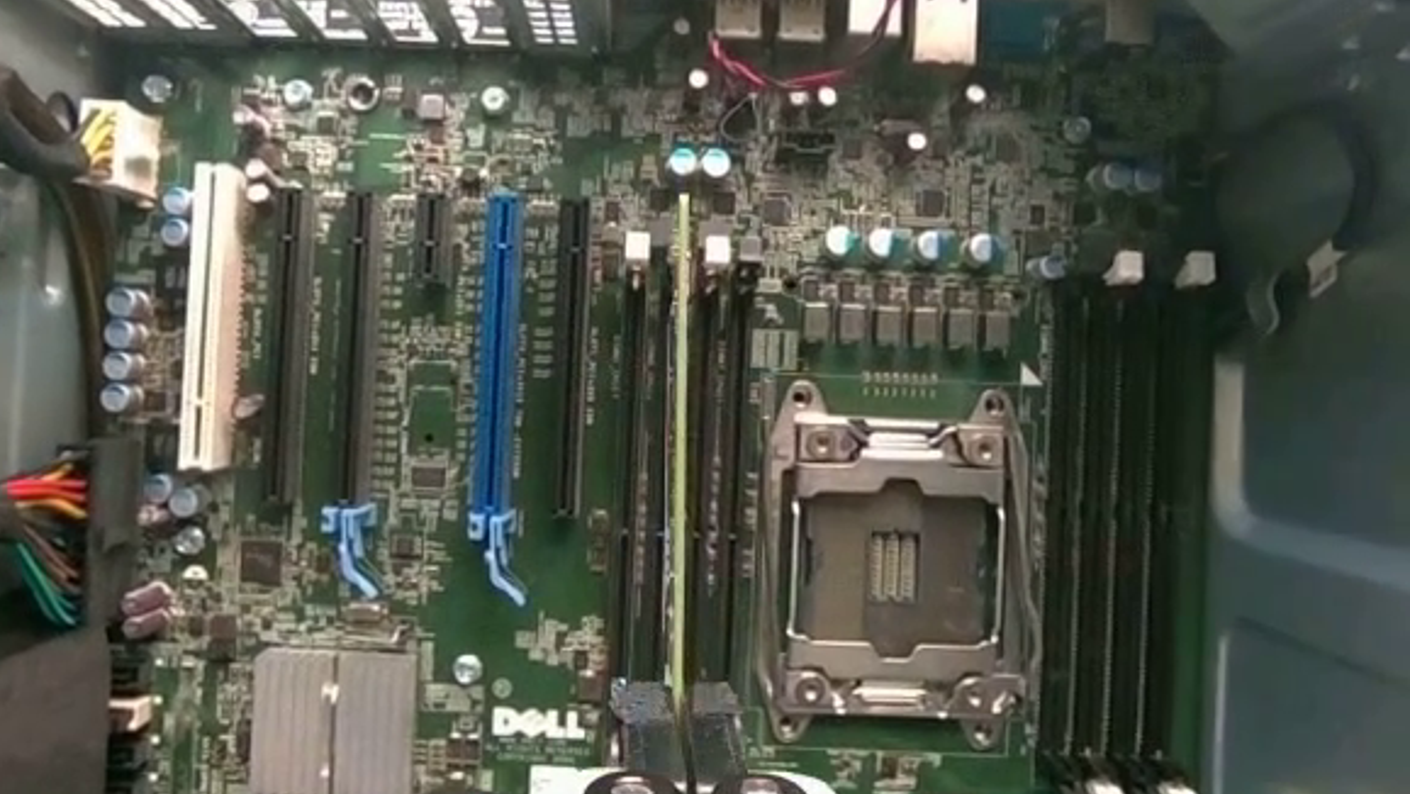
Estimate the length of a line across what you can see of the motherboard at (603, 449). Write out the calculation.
True size: about 30.4 cm
Endpoints: (149, 449), (1199, 449)
Size in the image = 1199 - 149 = 1050 px
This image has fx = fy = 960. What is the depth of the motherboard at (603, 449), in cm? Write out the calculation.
Depth = focal length * true size / size in the image = 960 * 30.4 / 1050 = 27.8 cm
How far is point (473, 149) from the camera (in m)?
0.281
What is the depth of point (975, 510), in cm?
27.4
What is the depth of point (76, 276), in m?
0.274
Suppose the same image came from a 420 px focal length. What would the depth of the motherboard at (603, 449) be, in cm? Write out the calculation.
Depth = focal length * true size / size in the image = 420 * 30.4 / 1050 = 12.2 cm
